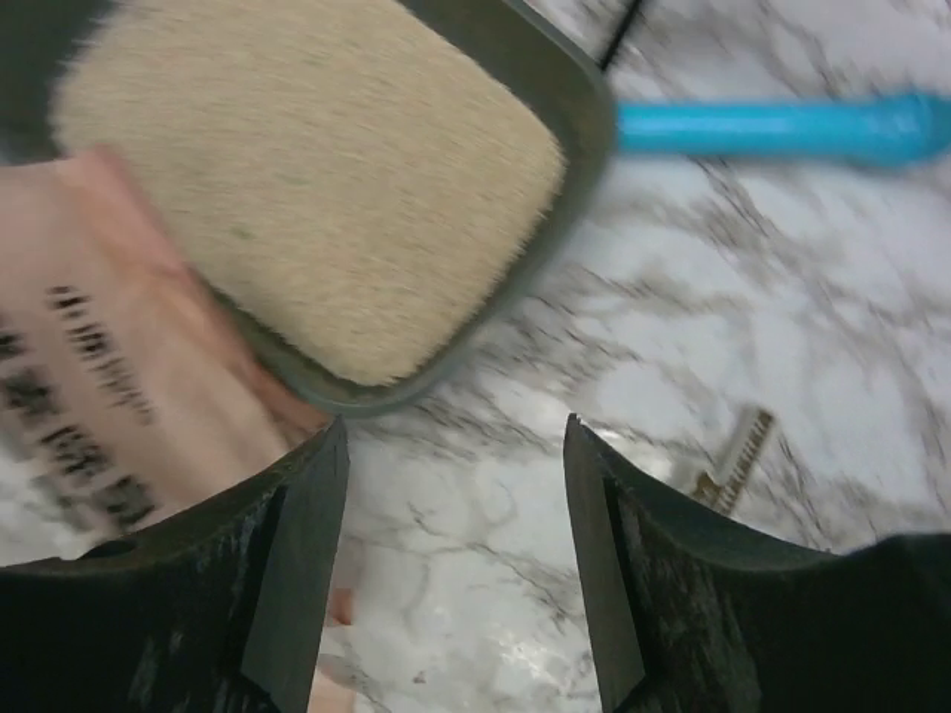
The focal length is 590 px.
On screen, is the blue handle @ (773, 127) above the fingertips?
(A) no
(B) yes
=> B
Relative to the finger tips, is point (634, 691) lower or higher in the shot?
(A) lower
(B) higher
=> A
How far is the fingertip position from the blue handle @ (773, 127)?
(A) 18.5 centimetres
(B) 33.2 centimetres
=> B
